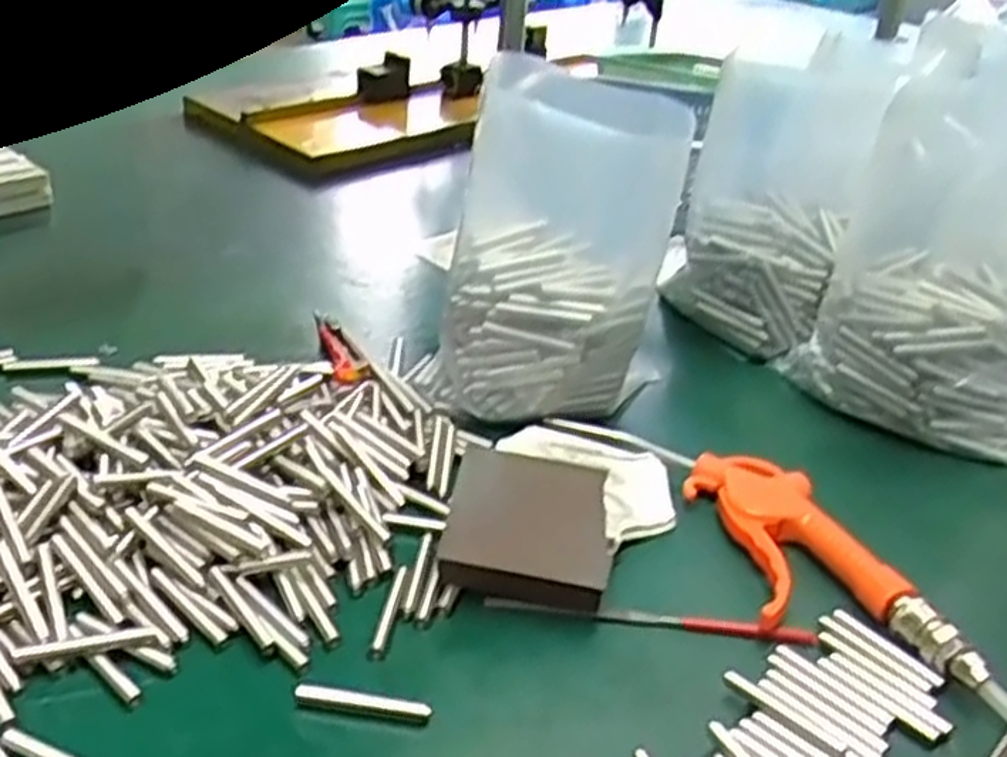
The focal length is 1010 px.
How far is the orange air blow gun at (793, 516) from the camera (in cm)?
51.7
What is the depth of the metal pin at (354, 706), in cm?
43.2
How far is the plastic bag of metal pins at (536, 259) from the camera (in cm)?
62.9
